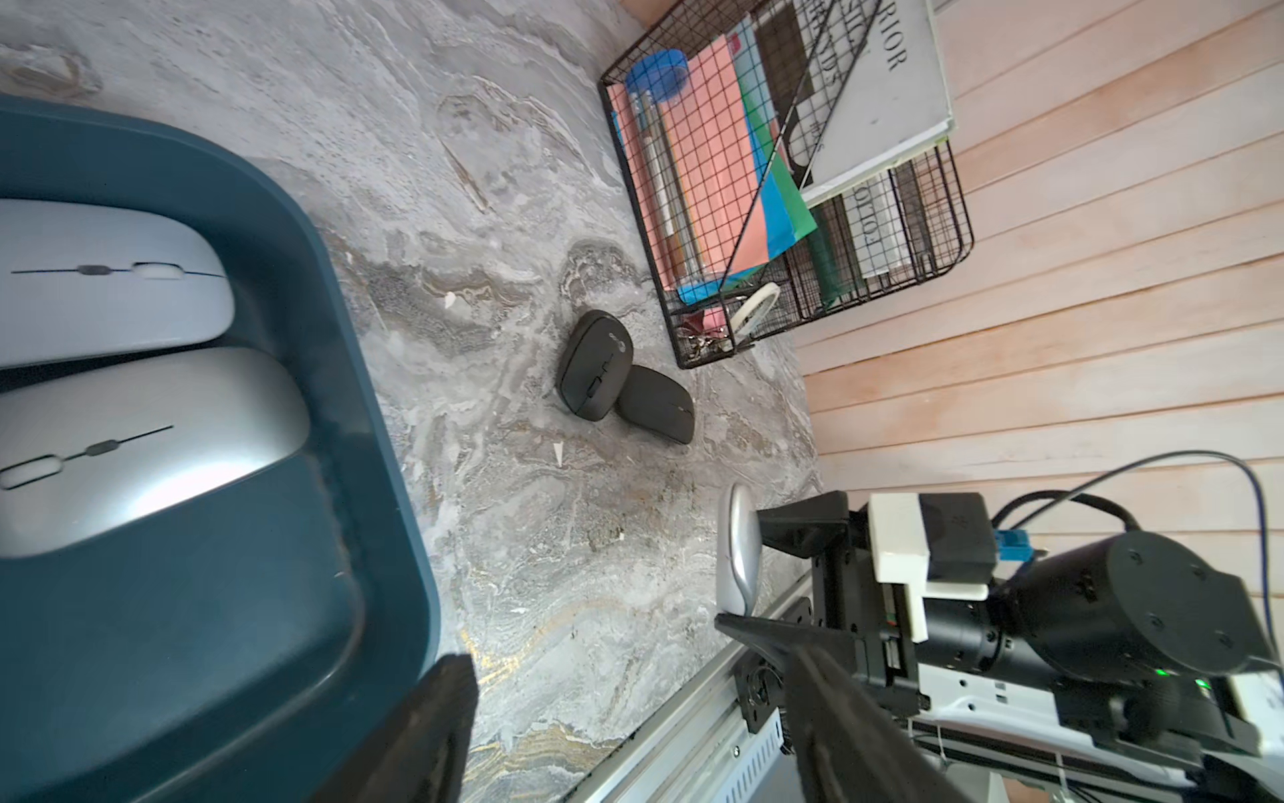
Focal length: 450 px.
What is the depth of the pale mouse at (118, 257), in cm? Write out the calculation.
Actual size ≈ 5.8 cm
Edges: (118, 207), (118, 352)
Size in the image = 352 − 207 = 145 px
Depth = focal length × actual size / size in the image = 450 × 5.8 / 145 = 18.0 cm
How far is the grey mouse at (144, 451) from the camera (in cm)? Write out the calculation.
Actual size ≈ 5.6 cm
Edges: (121, 364), (160, 509)
Size in the image = √((160 − 121)² + (509 − 364)²) = 150 px
Depth = focal length × actual size / size in the image = 450 × 5.6 / 150 = 16.8 cm
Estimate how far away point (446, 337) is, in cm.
30.6
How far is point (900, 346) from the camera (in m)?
0.700
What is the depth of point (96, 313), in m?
0.174
